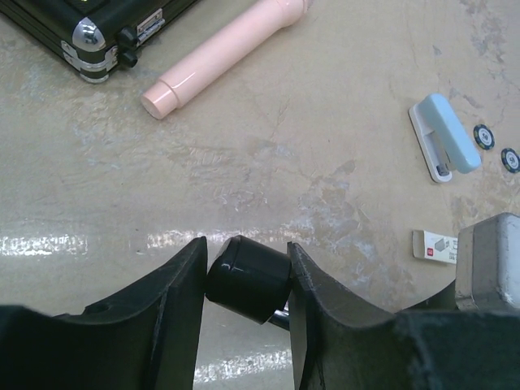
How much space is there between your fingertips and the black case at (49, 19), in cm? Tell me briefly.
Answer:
The gap from the gripper tips to the black case at (49, 19) is around 21.5 centimeters.
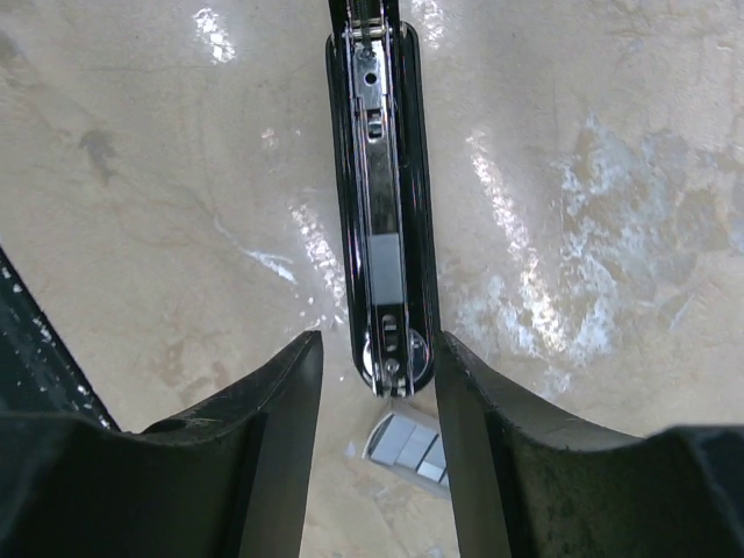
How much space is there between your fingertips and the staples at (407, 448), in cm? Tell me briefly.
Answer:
The gap from the gripper tips to the staples at (407, 448) is around 9.6 centimeters.
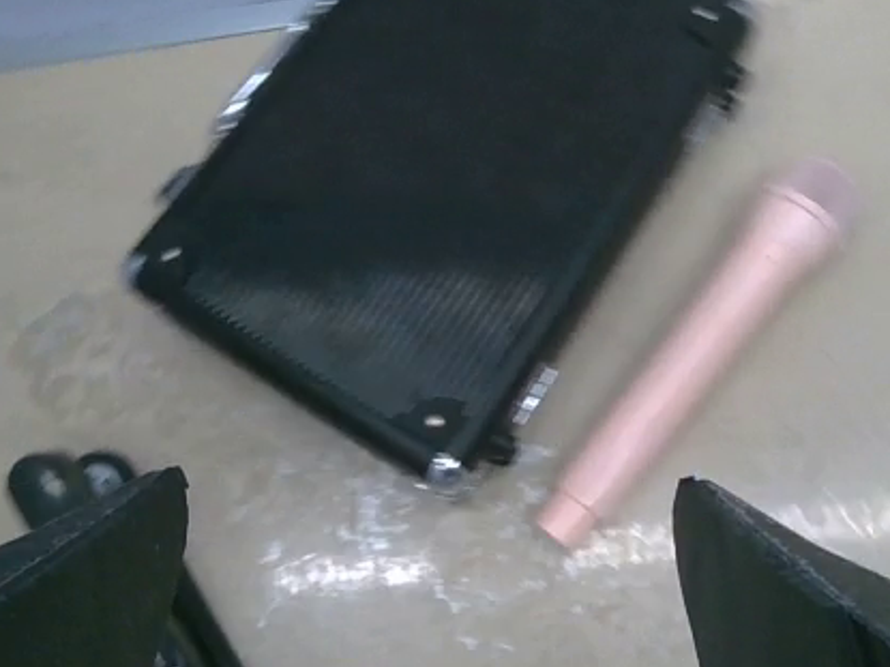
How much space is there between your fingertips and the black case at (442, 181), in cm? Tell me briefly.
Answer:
The gap from the gripper tips to the black case at (442, 181) is around 28.5 centimeters.
